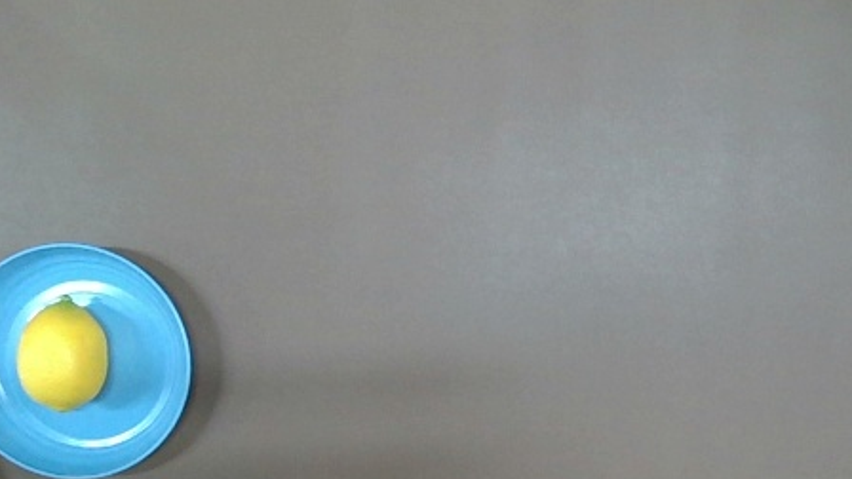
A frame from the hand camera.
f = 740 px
the lemon width - 3 in.
the lemon range from camera - 22 in.
the blue plate at (94, 441) range from camera - 24 in.
